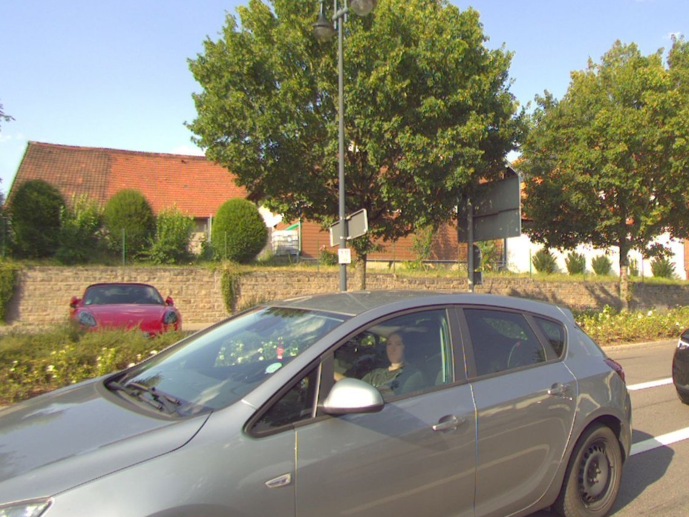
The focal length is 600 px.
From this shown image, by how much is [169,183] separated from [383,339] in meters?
40.2

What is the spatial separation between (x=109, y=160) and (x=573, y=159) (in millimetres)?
34414

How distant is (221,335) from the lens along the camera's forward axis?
373 cm

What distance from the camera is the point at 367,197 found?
1434 centimetres

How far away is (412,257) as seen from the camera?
27.7 m

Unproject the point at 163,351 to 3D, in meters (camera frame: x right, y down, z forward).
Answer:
(-1.06, 0.53, 3.71)

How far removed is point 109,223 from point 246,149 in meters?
11.3

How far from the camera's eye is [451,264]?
2835 cm

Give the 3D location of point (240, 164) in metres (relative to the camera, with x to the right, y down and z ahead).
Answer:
(-2.20, -1.94, 13.53)

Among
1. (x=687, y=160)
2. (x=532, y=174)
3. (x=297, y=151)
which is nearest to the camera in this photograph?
(x=297, y=151)

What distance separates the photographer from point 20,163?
131 feet

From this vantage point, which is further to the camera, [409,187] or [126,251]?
[126,251]

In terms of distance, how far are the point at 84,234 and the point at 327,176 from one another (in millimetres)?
11594

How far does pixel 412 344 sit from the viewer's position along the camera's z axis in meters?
3.33

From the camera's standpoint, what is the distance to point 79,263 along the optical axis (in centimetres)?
2194

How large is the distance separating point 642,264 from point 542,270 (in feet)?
25.7

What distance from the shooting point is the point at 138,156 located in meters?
44.1

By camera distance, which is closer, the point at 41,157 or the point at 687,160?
the point at 687,160

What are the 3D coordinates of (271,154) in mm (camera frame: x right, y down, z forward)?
(-1411, -2007, 12504)

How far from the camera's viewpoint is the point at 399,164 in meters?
12.0

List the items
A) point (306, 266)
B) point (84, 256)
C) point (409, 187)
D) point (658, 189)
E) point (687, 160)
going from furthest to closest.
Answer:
point (306, 266)
point (84, 256)
point (658, 189)
point (687, 160)
point (409, 187)

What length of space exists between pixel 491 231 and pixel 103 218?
1463 cm
